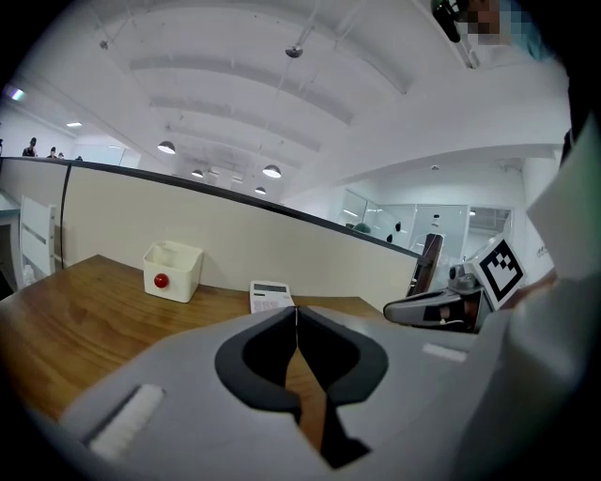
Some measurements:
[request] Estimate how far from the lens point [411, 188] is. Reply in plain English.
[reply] Roughly 2.93m.
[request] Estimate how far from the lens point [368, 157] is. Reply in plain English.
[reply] Roughly 2.14m.
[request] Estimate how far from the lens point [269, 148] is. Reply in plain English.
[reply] Roughly 3.89m.
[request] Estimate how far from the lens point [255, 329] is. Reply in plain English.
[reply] Roughly 0.07m.
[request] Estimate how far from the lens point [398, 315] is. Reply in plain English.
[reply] Roughly 0.15m.
